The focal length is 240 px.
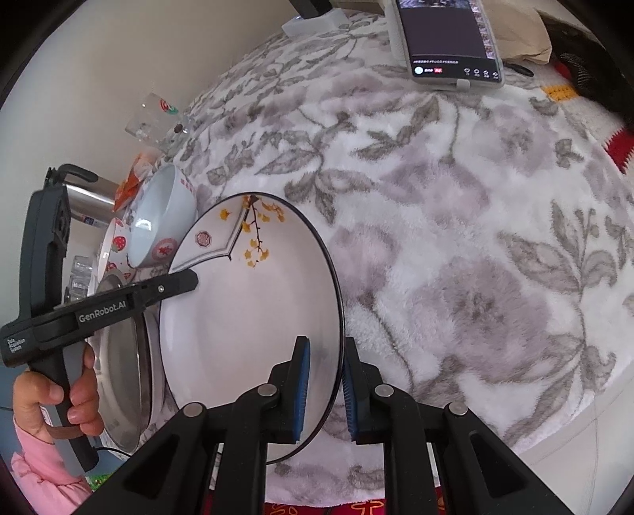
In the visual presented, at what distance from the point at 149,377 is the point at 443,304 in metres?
0.248

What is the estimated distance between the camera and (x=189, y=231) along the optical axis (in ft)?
0.592

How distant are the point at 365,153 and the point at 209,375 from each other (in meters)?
0.208

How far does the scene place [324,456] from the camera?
12.3 centimetres

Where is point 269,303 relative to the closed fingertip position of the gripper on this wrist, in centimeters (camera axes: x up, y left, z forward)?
(2.1, 3.4, 2.5)

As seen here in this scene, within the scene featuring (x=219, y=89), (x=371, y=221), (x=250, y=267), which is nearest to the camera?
(x=371, y=221)

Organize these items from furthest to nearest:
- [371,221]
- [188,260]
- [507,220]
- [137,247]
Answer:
[137,247] > [188,260] > [371,221] > [507,220]

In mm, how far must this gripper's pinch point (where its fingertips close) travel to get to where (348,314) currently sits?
23

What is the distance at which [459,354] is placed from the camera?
0.342 ft

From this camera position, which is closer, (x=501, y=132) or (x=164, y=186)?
(x=501, y=132)

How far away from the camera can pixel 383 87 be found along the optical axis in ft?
0.500

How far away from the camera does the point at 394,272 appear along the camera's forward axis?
128 millimetres

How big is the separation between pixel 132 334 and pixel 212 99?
16.14 inches

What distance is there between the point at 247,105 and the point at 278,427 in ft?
1.078

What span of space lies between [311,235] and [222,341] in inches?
4.40

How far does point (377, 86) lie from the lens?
0.155 meters

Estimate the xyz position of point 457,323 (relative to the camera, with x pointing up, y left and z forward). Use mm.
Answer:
(-22, -68, 108)

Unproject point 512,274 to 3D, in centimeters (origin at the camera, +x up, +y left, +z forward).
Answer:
(0.3, -9.8, 9.7)

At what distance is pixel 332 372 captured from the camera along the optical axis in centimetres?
11.5

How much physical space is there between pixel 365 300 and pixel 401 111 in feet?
0.458

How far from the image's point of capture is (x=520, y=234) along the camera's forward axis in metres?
0.096

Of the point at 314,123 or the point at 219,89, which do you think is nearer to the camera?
the point at 314,123

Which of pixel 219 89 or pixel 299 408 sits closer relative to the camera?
pixel 299 408

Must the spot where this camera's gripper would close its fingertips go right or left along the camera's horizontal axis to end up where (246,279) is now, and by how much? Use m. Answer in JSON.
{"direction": "left", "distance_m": 0.054}

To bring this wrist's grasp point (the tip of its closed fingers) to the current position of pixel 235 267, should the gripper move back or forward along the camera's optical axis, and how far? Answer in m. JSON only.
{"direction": "forward", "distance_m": 0.043}

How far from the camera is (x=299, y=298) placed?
14.1 cm

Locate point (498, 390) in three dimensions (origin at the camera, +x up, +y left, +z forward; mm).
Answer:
(-56, -90, 89)
